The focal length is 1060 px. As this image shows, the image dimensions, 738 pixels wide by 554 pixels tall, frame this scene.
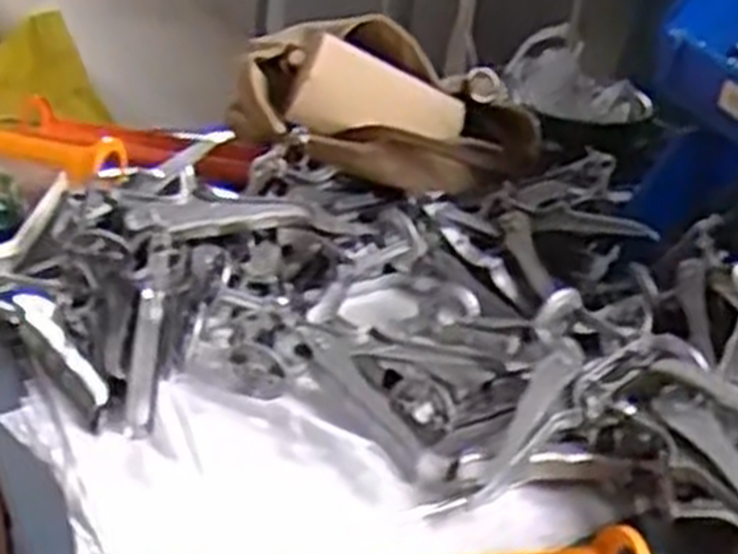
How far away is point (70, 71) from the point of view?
142.1 cm

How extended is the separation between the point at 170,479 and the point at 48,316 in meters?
0.170

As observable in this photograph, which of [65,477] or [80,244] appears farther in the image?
[80,244]

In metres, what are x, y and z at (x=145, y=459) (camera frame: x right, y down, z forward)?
(-0.125, 0.102, 0.596)

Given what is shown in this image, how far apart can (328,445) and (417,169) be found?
307 mm

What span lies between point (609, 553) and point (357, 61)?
45.1 centimetres

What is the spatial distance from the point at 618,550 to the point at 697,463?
6.9 centimetres

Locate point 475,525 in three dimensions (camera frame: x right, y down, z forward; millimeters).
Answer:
(59, 138, 588)

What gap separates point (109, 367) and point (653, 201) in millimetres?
428

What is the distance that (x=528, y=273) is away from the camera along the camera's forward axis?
2.615 ft

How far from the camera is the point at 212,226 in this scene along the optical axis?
746 millimetres

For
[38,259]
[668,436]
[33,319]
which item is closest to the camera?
[668,436]

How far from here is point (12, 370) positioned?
659 mm

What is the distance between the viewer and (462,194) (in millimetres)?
879

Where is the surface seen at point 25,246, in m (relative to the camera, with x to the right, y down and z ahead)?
(-0.246, -0.022, 0.766)

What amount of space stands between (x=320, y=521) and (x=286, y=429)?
6.9cm

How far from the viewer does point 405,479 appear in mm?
607

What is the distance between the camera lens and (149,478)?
587 mm

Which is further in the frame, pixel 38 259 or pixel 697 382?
pixel 38 259

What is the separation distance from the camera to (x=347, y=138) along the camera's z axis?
825mm

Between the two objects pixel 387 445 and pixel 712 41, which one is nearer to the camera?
pixel 387 445

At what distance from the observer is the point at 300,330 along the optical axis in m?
0.686

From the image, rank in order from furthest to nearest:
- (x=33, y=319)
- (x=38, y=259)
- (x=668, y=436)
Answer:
(x=38, y=259) > (x=33, y=319) > (x=668, y=436)
